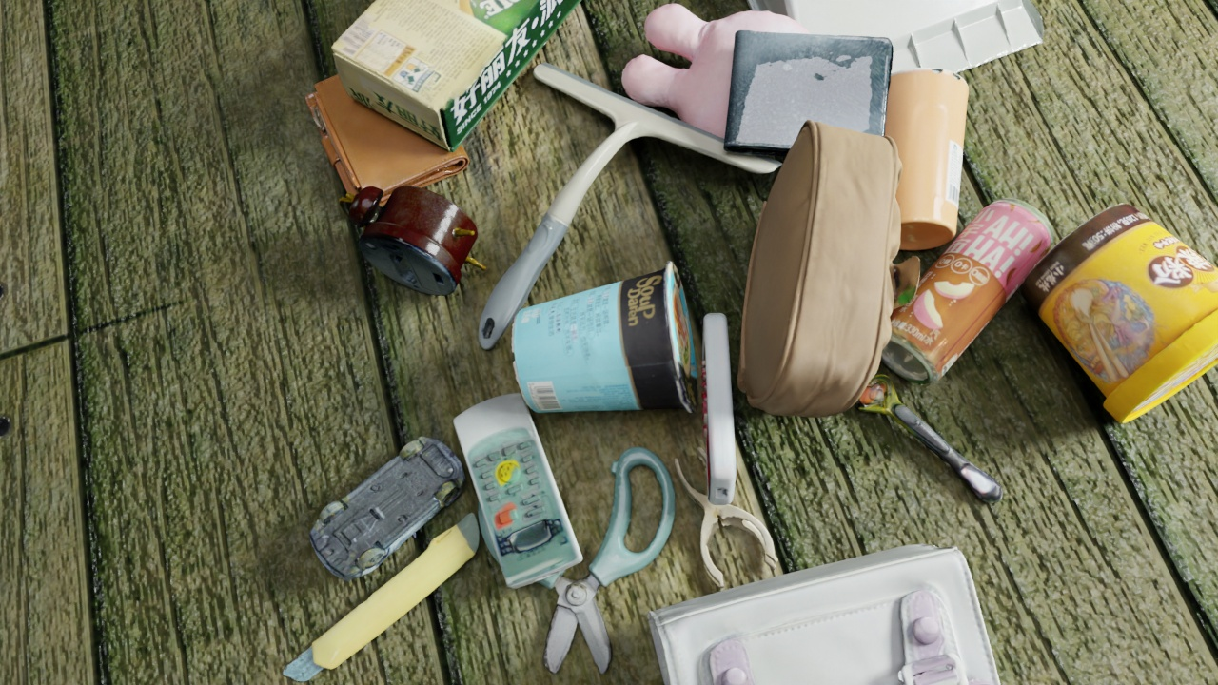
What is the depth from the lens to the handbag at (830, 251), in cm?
61.2
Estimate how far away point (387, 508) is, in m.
0.624
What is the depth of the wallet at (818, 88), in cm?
66.5
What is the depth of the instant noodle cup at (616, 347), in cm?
63.6
